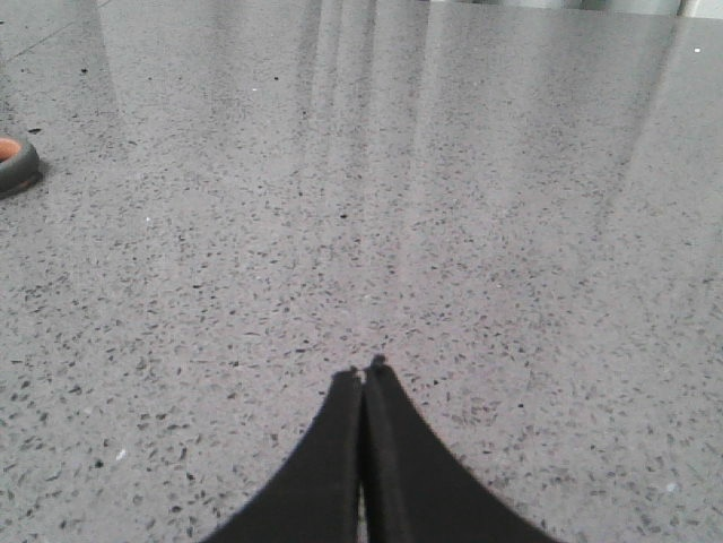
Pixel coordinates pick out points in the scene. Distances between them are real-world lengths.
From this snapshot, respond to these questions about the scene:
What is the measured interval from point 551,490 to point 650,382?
5.6 cm

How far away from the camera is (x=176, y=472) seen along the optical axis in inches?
5.76

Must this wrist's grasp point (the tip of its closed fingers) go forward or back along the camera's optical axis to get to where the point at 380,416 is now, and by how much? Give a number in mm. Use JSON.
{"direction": "back", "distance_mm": 26}

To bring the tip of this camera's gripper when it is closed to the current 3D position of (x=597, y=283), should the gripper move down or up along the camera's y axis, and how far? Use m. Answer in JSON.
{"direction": "up", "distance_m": 0.023}

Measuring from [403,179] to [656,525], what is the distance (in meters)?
0.180

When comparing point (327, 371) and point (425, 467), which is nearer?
point (425, 467)

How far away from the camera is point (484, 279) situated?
0.216 m

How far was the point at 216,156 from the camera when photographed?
28.4 centimetres

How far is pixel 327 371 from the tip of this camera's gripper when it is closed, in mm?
60

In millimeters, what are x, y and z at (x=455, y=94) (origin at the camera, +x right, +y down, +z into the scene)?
(60, -111, 372)

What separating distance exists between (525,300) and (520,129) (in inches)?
6.23

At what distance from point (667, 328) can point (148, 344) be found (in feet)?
0.589

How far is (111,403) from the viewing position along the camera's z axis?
16.2cm

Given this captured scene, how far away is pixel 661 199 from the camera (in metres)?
0.274

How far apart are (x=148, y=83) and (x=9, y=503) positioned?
28.7 centimetres

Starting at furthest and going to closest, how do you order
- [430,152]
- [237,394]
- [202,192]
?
1. [430,152]
2. [202,192]
3. [237,394]

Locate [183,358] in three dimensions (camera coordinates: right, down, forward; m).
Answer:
(-0.058, 0.031, 0.177)

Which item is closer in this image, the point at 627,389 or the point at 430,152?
the point at 627,389

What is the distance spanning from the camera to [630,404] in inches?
6.76

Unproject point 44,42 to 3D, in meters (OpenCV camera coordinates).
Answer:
(-0.238, -0.161, 0.413)

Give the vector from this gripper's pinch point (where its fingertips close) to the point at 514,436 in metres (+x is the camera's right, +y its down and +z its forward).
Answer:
(0.042, 0.019, 0.043)

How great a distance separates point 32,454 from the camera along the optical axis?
0.486ft

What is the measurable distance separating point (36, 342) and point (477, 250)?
0.537 ft

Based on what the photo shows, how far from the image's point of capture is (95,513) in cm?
13.7

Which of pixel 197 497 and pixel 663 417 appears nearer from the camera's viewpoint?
pixel 197 497

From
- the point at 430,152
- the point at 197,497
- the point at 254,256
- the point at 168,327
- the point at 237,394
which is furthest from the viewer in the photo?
the point at 430,152

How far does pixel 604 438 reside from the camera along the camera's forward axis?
0.162 metres
